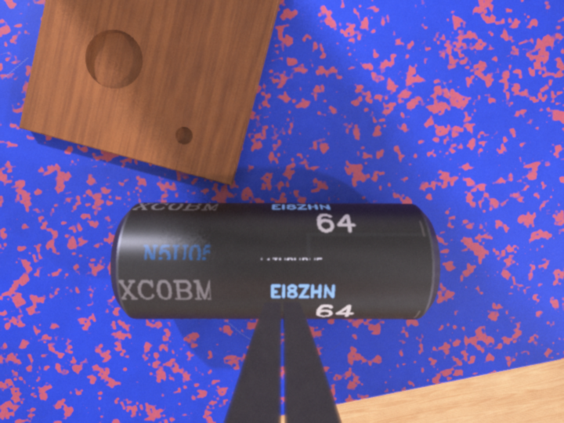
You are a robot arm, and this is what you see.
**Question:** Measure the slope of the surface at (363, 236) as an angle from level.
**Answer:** 34°

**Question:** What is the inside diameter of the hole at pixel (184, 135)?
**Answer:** 1 centimeter

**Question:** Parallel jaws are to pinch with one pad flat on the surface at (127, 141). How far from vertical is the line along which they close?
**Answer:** 0°

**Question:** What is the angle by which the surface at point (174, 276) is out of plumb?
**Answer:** 88°

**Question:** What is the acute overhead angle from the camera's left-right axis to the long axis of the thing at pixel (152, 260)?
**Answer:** 0°

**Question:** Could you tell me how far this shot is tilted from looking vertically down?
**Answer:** 5°

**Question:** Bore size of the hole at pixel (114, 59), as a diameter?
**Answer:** 3 centimeters

